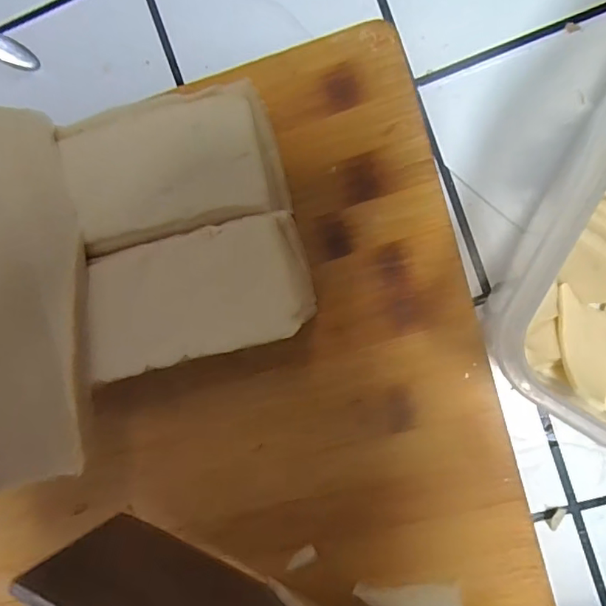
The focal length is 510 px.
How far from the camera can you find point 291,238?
7.55 inches

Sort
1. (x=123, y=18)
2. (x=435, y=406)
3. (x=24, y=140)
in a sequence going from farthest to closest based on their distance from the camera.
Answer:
(x=123, y=18) > (x=435, y=406) > (x=24, y=140)

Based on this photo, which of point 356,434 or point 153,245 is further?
point 356,434

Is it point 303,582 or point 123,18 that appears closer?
point 303,582

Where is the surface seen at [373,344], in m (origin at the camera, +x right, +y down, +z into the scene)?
(0.029, 0.017, 0.216)

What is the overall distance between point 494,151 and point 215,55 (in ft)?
0.447

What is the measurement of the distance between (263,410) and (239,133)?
0.115 meters

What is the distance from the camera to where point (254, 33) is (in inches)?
9.35

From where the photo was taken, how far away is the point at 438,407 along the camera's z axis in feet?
0.701

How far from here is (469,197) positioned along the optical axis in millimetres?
229

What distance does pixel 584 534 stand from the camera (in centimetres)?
22.9

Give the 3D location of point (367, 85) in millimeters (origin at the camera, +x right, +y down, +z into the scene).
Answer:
(27, -89, 211)

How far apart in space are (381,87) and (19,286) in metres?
0.158

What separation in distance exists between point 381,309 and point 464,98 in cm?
10.2

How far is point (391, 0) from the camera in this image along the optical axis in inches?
9.01

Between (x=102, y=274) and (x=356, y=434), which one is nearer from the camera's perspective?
(x=102, y=274)

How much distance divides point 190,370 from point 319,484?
0.075 m

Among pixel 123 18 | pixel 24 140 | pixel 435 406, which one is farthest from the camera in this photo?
pixel 123 18

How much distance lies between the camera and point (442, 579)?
8.48 inches

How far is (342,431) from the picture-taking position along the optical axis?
0.718 ft

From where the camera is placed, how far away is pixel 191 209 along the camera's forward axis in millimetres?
180

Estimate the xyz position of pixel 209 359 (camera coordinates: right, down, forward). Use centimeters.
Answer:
(-4.0, 2.4, 22.1)

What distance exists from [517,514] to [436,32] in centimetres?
21.0
